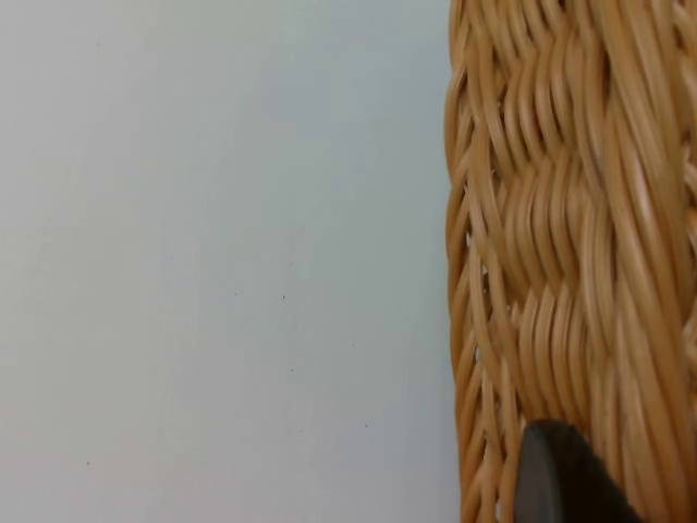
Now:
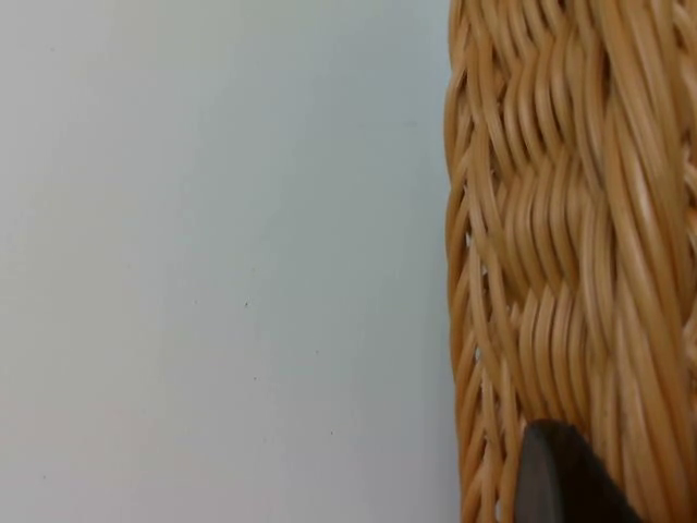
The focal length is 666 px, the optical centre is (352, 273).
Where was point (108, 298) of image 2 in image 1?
[152, 290]
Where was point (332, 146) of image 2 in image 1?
[371, 142]
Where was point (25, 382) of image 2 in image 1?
[73, 372]
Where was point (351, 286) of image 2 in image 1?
[389, 281]
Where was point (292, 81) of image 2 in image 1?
[332, 77]
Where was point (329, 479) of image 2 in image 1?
[366, 474]
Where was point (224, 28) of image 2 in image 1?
[266, 25]
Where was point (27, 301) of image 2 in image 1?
[75, 292]
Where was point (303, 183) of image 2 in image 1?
[342, 179]
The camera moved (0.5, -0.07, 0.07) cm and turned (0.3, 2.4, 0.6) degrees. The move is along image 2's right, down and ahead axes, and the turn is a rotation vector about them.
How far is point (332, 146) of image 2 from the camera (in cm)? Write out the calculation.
Match in image 1: (371, 142)
Lens distortion: small
Corrected for the turn = (371, 142) rotated by (-0.3, -2.4, -0.6) degrees = (342, 146)
Shift in x = 342 - 332 = 10 px
Pixels from centre = 342 - 352 = -10 px
Depth = (focal length · move right - pixels from centre · move ahead) / shift = (666 · 0.5 - (-10) · 0.07) / 10 = (333 - (-0.7)) / 10 = 333.7 / 10 = 33.4 cm
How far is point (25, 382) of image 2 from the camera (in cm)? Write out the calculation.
Match in image 1: (73, 372)
Lens distortion: small
Corrected for the turn = (73, 372) rotated by (-0.3, -2.4, -0.6) degrees = (40, 381)
Shift in x = 40 - 25 = 15 px
Pixels from centre = 40 - 352 = -312 px
Depth = (focal length · move right - pixels from centre · move ahead) / shift = (666 · 0.5 - (-312) · 0.07) / 15 = (333 - (-21.84)) / 15 = 354.84 / 15 = 23.7 cm
